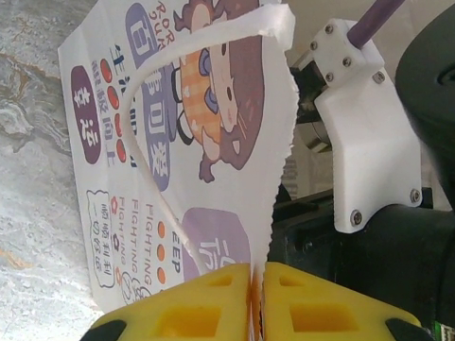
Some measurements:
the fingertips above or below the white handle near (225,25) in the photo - Below.
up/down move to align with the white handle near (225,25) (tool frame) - Up 2.3 inches.
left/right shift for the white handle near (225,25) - Left 0.3 inches.
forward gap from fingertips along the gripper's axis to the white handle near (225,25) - 1.4 inches.
